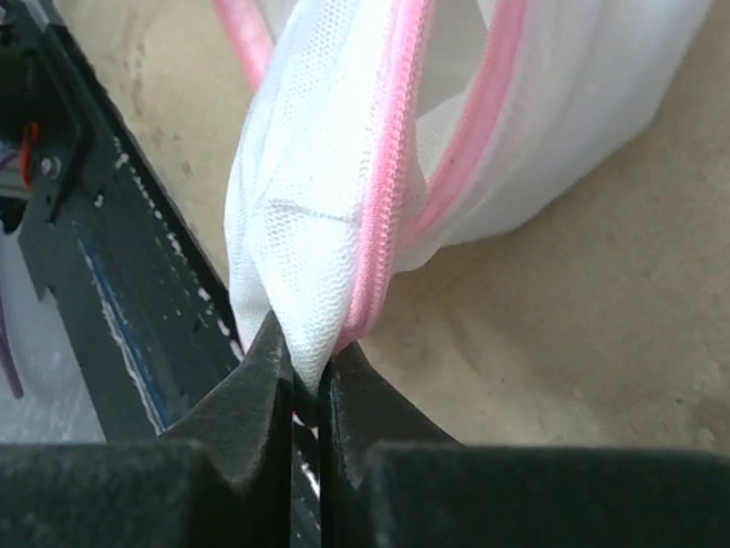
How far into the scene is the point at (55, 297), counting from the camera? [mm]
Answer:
around 387 mm
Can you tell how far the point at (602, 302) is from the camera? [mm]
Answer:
around 165 mm
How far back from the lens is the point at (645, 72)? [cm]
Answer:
around 14.6 cm
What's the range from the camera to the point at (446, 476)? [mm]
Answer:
around 34 mm
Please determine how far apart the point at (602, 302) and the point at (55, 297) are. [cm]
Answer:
around 33.0 cm
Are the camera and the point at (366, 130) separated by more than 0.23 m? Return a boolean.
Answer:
false
